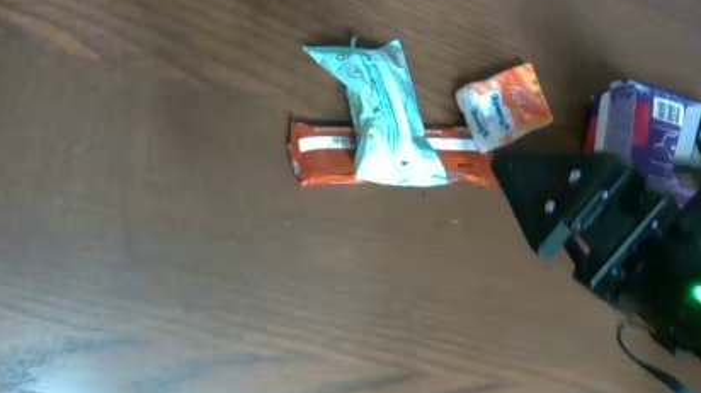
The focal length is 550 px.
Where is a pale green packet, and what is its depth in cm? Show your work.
Pixel: (398, 160)
Endpoints: (352, 46), (402, 186)
Apparent span = sqrt((402 - 352)^2 + (186 - 46)^2) = 149 px
Real span: about 10.5 cm
Distance from the camera = focal length * real span / apparent span = 550 * 10.5 / 149 = 38.8 cm
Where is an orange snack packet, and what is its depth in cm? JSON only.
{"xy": [319, 143], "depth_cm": 40.1}
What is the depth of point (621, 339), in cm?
51.9
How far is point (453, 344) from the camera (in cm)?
46.1
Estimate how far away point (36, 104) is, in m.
0.360
